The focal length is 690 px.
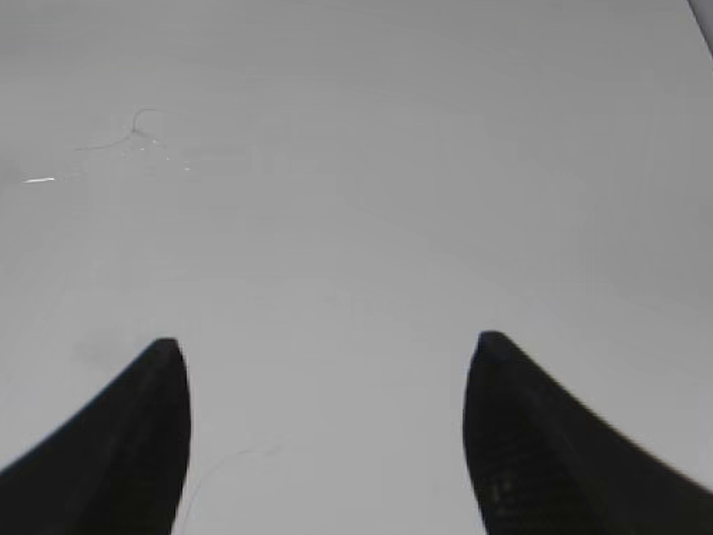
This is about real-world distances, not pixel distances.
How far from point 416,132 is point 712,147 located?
198 millimetres

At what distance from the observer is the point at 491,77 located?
1.633 ft

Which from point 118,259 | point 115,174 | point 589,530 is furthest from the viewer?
point 115,174

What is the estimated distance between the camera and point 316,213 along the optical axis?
1.344ft

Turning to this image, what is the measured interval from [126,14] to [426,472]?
0.392m

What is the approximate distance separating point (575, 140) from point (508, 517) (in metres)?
0.401

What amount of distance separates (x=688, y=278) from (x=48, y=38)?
447 mm

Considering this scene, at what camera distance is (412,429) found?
335mm

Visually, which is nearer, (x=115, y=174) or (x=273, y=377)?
(x=273, y=377)

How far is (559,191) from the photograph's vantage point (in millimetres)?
436

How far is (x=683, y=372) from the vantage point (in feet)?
1.202

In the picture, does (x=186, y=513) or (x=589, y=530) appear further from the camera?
(x=186, y=513)

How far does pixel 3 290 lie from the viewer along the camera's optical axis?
361 millimetres

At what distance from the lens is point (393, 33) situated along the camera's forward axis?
0.520m

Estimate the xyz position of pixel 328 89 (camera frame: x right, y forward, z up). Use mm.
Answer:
(-19, 476, 123)

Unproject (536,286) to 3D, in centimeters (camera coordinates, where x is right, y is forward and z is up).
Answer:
(10.1, 39.1, -1.1)

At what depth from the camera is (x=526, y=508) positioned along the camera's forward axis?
9.4 cm

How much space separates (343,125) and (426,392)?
19.5 centimetres

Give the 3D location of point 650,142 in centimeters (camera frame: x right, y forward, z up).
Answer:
(19.6, 46.9, 8.4)

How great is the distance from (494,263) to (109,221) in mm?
221

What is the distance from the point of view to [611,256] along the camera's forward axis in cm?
40.8

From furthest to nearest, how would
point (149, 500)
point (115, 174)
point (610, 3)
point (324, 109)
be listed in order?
point (610, 3)
point (324, 109)
point (115, 174)
point (149, 500)

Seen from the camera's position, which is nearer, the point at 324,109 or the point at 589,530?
the point at 589,530
